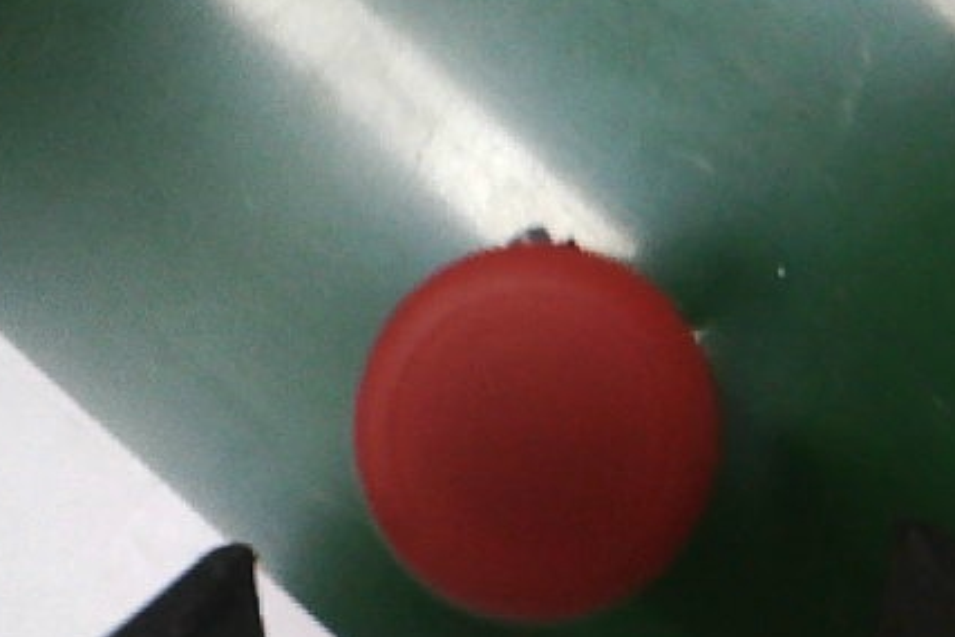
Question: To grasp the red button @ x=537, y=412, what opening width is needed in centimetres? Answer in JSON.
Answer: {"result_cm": 4.2}

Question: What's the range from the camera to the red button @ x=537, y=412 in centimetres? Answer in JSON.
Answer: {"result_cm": 12.4}

